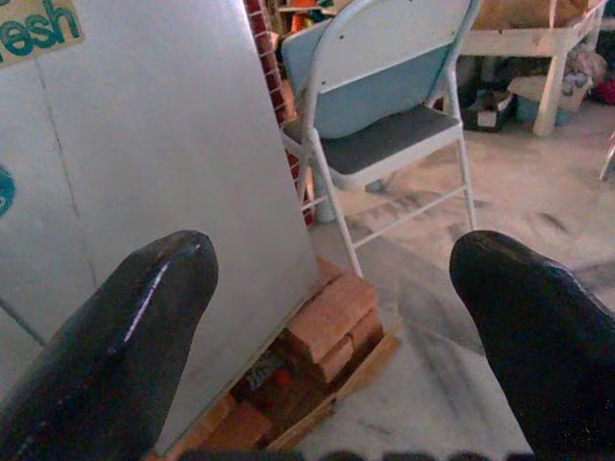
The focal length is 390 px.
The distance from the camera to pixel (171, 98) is 50 cm.
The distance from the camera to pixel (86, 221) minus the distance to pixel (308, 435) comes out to -39 cm.
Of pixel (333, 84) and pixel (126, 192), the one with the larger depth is pixel (333, 84).
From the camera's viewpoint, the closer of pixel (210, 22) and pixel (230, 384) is pixel (210, 22).
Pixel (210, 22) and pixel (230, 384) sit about 60 cm from each other.
